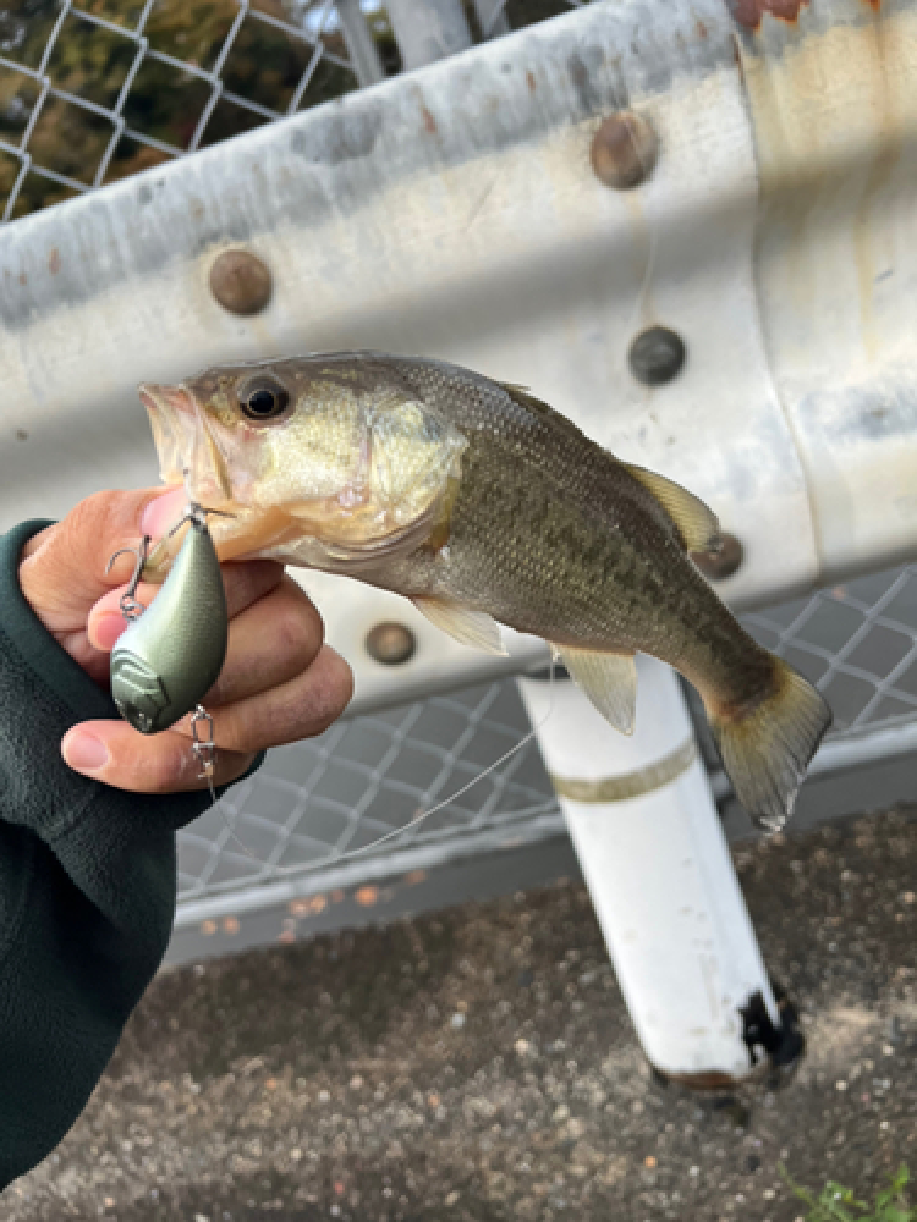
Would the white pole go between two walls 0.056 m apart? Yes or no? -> No.
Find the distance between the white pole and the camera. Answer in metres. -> 1.30
